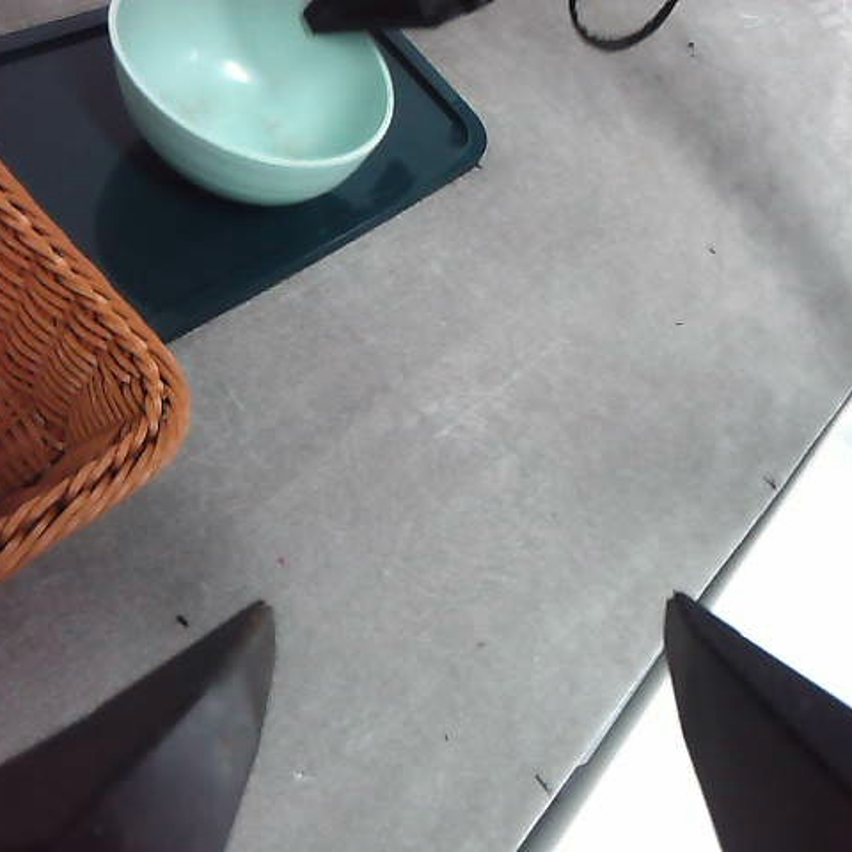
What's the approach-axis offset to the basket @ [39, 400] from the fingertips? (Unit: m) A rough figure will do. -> 0.18 m ahead.
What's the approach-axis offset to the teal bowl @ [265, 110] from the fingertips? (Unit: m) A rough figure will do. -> 0.34 m ahead.
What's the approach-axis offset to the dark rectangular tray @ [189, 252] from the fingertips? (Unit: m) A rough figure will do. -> 0.27 m ahead.
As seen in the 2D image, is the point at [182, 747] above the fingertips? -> Nope.
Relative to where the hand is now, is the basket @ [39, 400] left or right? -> I'd say left.
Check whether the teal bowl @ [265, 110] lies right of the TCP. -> Nope.
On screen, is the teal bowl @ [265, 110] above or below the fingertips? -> The teal bowl @ [265, 110] appears above the fingertips in the photo.
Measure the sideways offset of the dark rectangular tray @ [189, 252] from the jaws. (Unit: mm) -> Approximately 130 mm to the left.
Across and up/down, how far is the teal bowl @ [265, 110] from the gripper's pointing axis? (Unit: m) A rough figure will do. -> Move the gripper 0.11 m to the left and 0.08 m up.
